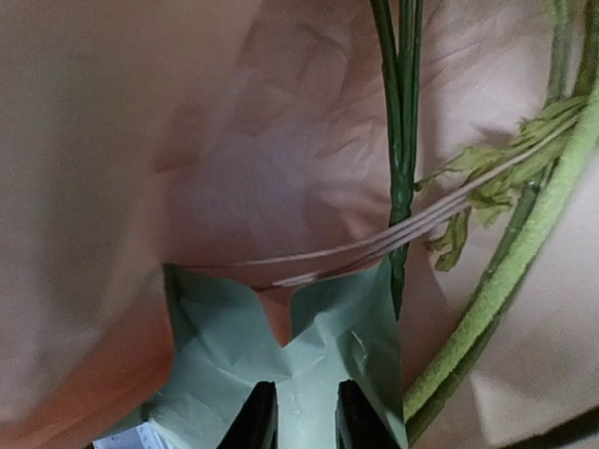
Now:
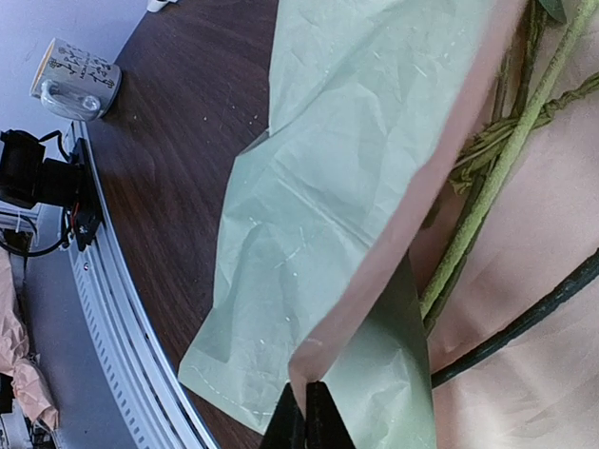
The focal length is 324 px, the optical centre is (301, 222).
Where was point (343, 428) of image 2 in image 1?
on the gripper
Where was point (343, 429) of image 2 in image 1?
on the gripper
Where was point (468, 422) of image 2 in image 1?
out of view
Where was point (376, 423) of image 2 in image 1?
out of view
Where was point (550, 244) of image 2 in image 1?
out of view
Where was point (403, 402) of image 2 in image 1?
out of view
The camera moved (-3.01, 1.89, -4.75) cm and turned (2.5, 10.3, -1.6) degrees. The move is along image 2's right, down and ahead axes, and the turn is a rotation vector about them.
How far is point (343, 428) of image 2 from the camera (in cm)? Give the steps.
In image 1: it moves with the camera, so can't triangulate
Depth by eye ≈ 6.5 cm
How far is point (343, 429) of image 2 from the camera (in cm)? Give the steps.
In image 1: it moves with the camera, so can't triangulate
Depth by eye ≈ 6.4 cm
